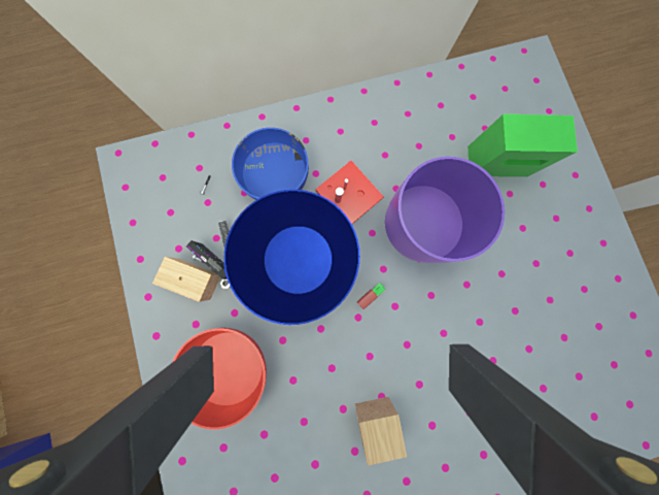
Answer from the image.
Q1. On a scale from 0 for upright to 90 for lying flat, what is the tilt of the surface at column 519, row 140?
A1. 90°.

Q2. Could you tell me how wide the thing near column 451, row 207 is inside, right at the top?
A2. 4.7 inches.

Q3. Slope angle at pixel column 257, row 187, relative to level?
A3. 0°.

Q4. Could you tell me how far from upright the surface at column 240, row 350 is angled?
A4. 90°.

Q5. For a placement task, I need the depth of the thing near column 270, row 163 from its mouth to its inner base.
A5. 1.2 inches.

